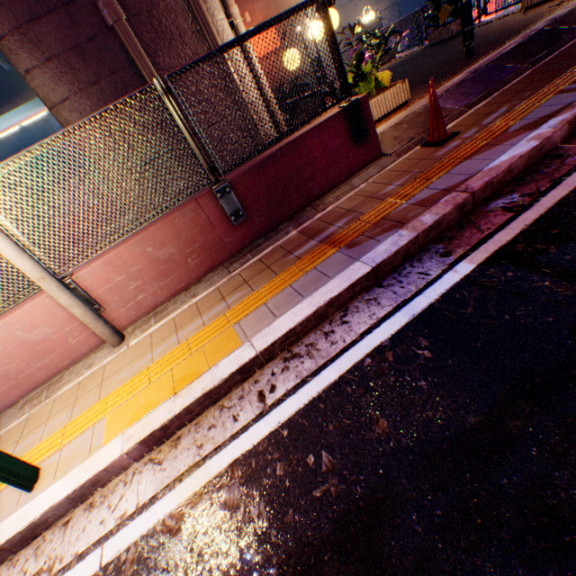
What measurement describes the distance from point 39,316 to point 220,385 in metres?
2.77

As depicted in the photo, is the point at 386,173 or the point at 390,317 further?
the point at 386,173

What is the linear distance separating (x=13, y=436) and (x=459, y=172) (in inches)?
241

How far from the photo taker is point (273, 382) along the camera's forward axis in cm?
253

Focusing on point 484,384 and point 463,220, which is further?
point 463,220

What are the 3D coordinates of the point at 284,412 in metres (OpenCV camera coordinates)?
(-0.02, 0.98, 2.27)

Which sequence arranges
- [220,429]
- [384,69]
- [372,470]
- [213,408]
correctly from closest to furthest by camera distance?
[372,470] → [220,429] → [213,408] → [384,69]

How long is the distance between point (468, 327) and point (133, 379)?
3.27 meters

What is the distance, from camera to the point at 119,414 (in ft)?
9.18

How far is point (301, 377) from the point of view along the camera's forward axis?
8.02 ft

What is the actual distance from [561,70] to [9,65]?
85.8 ft

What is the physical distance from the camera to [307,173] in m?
4.41

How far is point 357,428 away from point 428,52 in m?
13.5

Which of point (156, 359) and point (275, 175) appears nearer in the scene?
point (156, 359)

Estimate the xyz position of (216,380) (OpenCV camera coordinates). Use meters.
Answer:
(-0.64, 0.82, 2.57)

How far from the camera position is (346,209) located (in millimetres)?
4055

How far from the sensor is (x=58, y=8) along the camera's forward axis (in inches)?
147

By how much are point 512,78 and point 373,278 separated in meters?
5.21

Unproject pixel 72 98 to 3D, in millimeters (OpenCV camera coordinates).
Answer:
(-3070, -2698, 4102)

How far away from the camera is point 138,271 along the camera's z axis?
3.91 metres

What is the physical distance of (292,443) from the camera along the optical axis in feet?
6.74

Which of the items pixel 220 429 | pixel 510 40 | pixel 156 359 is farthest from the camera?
pixel 510 40

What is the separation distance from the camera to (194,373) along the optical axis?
277cm
